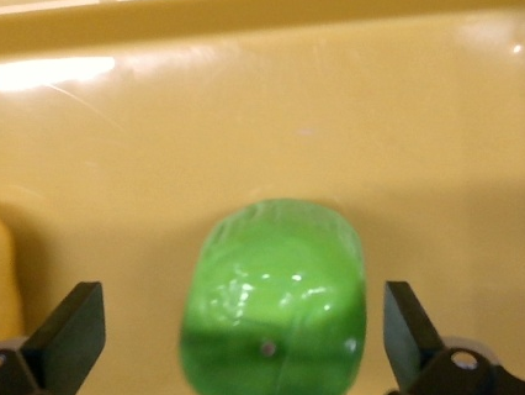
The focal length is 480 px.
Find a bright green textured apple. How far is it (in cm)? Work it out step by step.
Pixel: (275, 320)
Opposite edges: (185, 311), (365, 311)
Span in pixels = 365 - 185 = 180 px
Physical span: about 5.2 cm
Distance from the camera = focal length * physical span / span in pixels = 480 * 5.2 / 180 = 13.9 cm
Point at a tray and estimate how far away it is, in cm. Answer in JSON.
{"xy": [450, 90], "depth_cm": 20.1}
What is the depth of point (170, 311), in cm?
21.1
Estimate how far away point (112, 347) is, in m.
0.213
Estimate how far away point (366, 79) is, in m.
0.204
